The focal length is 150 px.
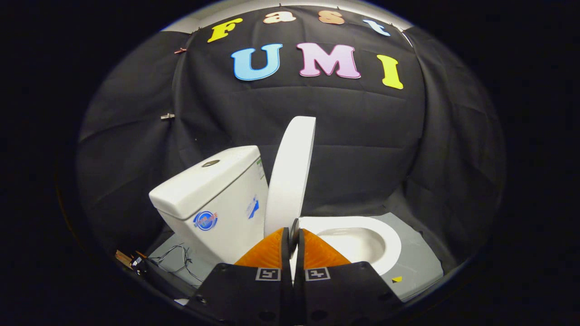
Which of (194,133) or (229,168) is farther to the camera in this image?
(194,133)

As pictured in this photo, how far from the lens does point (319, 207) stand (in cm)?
87.5

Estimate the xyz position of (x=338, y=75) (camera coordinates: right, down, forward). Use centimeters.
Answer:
(22.7, -54.8, 58.8)

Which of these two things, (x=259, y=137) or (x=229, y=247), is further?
(x=259, y=137)

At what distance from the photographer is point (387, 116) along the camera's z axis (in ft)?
2.087

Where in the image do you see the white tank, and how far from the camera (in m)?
[213,199], 0.216 m

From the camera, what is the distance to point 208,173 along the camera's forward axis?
236 mm

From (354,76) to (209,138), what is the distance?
0.900 meters

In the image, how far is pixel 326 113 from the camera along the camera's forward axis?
0.664 meters

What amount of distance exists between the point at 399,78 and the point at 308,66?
0.551 m

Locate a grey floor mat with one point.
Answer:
[417,262]

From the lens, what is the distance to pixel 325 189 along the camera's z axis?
82.2 cm

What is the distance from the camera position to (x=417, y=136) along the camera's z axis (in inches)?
25.82

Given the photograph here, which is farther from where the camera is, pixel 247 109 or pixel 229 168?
pixel 247 109

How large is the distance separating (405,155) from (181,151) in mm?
1421

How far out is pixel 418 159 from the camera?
68.9 centimetres

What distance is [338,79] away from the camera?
1.955 ft

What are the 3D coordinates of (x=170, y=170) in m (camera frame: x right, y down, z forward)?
(-0.817, 0.014, 0.732)

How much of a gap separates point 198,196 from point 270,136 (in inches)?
23.35
